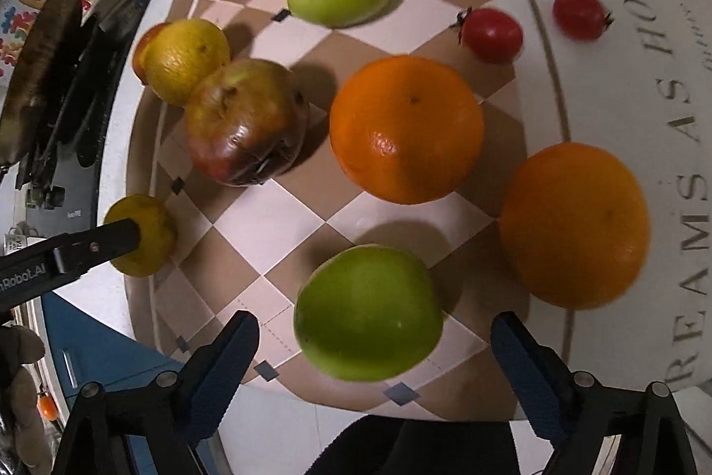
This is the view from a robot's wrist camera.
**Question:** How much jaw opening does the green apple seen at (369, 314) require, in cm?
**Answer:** 5.5 cm

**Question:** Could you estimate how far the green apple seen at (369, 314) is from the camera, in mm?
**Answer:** 101 mm

